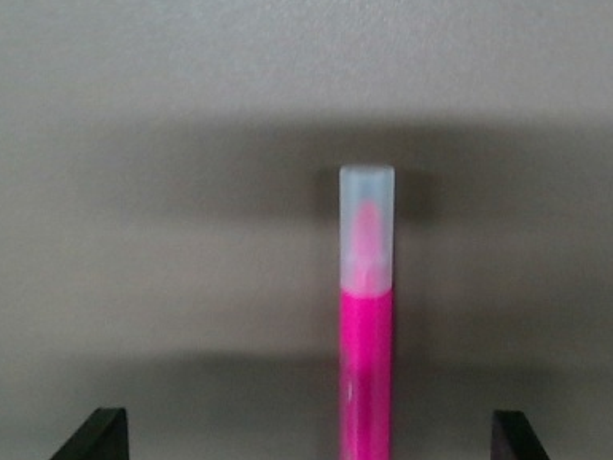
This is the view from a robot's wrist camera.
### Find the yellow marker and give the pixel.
Not in this picture

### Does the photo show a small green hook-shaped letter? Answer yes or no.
No

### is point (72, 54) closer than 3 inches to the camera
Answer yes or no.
No

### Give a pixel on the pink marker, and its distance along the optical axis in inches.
(367, 416), 7 inches

